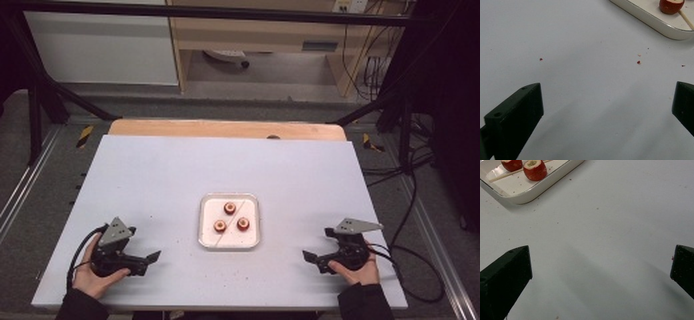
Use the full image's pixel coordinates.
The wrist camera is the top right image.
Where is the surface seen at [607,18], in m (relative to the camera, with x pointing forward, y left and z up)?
(0.189, -0.027, 0.080)

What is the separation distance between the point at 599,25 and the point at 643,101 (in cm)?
10.9

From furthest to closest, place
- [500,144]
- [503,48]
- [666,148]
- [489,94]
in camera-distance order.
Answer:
[503,48], [489,94], [666,148], [500,144]

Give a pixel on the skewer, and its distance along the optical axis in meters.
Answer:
(686, 19), 0.184 meters

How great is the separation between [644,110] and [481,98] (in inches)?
5.59

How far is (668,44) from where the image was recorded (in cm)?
16.5

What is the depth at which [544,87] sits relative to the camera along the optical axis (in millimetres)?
135

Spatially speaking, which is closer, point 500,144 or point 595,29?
point 500,144

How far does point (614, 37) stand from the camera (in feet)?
0.559

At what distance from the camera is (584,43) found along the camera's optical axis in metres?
0.166

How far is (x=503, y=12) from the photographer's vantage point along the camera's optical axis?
0.637ft

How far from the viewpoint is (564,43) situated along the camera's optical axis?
0.164 meters

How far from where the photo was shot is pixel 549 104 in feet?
0.414

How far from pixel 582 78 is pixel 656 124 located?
0.250ft

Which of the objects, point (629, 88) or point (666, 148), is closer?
point (666, 148)

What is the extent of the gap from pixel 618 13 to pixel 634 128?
0.154 m

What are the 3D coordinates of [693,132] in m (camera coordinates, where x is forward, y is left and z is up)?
(0.075, -0.057, -0.028)

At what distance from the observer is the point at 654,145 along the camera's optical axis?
108mm
